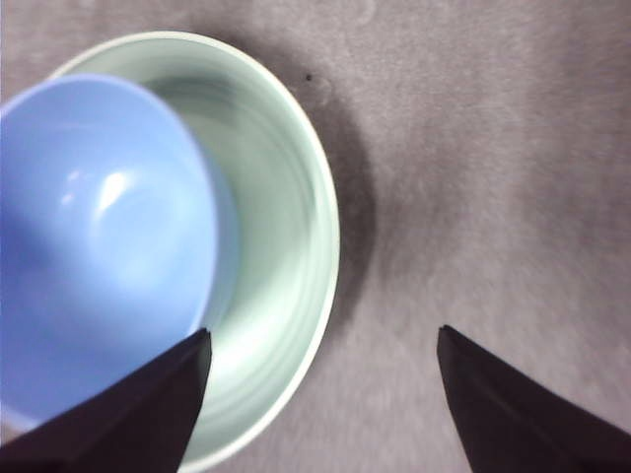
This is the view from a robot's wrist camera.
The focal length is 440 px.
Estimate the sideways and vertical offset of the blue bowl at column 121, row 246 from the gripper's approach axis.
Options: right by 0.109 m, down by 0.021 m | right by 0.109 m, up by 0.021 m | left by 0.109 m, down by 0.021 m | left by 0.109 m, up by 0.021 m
left by 0.109 m, down by 0.021 m
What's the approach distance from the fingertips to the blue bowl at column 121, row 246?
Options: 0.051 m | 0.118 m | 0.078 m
0.118 m
